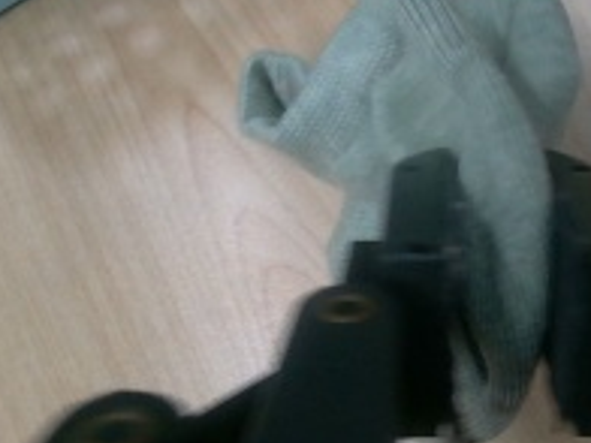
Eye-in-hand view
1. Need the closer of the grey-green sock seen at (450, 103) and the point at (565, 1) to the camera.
grey-green sock seen at (450, 103)
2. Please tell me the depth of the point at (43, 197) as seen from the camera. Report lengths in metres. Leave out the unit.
0.178
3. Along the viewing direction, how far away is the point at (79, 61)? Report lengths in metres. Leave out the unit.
0.181
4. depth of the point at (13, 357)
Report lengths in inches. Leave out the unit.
6.9
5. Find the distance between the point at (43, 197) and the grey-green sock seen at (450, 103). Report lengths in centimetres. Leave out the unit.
11.8
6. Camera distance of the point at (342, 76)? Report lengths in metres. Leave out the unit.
0.109
